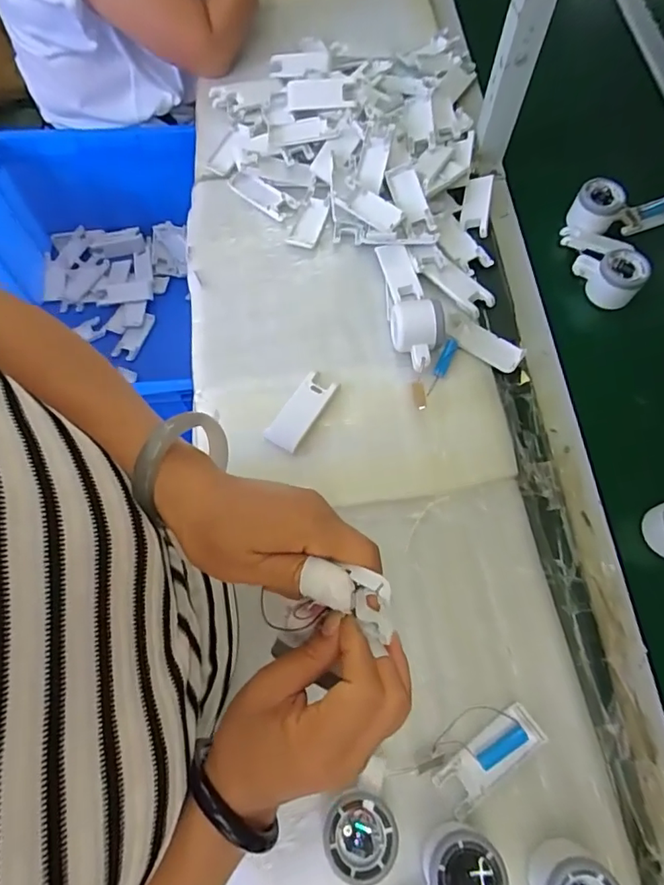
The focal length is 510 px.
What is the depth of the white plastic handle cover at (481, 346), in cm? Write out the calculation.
Edge pixels: (449, 326), (519, 365)
True span: about 9.7 cm
Apparent span = sqrt((519 - 449)^2 + (365 - 326)^2) = 80 px
Depth = focal length * true span / apparent span = 510 * 9.7 / 80 = 61.8 cm
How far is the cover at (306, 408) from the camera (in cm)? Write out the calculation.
Edge pixels: (319, 374), (271, 443)
True span: about 9.6 cm
Apparent span = sqrt((319 - 271)^2 + (443 - 374)^2) = 84 px
Depth = focal length * true span / apparent span = 510 * 9.6 / 84 = 58.3 cm
